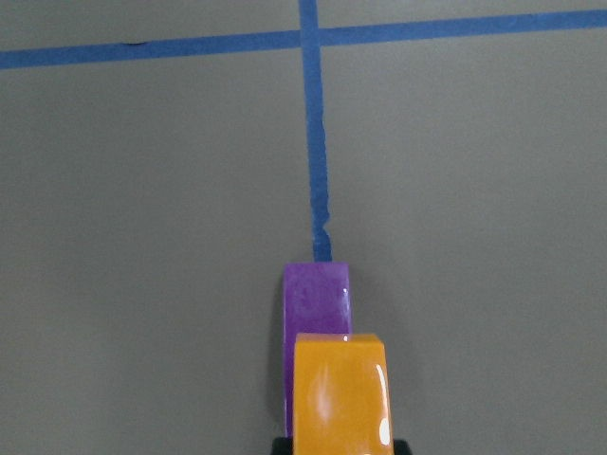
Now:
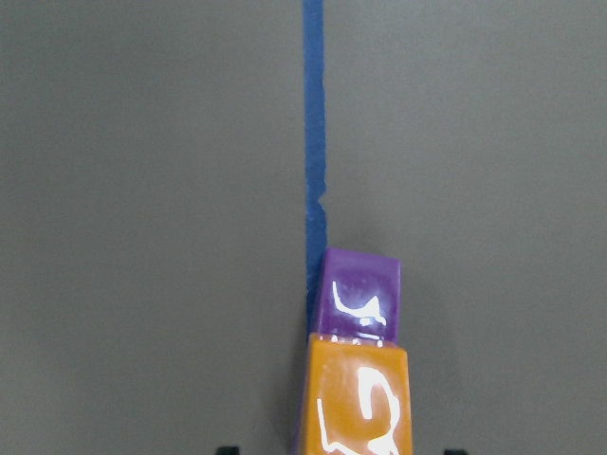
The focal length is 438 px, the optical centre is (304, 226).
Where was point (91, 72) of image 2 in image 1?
[125, 125]
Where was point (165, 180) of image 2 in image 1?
[191, 215]
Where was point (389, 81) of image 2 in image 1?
[381, 120]
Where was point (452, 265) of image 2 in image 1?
[443, 280]
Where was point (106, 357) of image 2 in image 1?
[149, 368]
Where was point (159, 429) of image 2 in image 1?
[195, 427]
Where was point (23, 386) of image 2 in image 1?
[81, 393]
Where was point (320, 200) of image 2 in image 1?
[324, 227]
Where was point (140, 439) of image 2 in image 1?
[180, 436]
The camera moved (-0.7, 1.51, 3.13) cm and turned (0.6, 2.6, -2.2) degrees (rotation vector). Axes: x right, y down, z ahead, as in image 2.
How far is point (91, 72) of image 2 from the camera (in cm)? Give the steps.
Match in image 1: (125, 125)
Lens distortion: small
Without the rotation = (125, 125) rotated by (-0.6, -2.6, 2.2) degrees = (106, 121)
Shift in y = 121 - 72 = 49 px
Pixels from centre = 121 - 226 = -105 px
Depth = (focal length · move down - pixels from centre · move ahead) / shift = (438 · 1.51 - (-105) · 3.13) / 49 = (661.38 - (-328.65)) / 49 = 990.03 / 49 = 20.2 cm
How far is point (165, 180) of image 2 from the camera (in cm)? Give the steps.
Match in image 1: (191, 215)
Lens distortion: small
Without the rotation = (191, 215) rotated by (-0.6, -2.6, 2.2) degrees = (170, 215)
Shift in y = 215 - 180 = 35 px
Pixels from centre = 215 - 226 = -11 px
Depth = (focal length · move down - pixels from centre · move ahead) / shift = (438 · 1.51 - (-11) · 3.13) / 35 = (661.38 - (-34.43)) / 35 = 695.81 / 35 = 19.9 cm
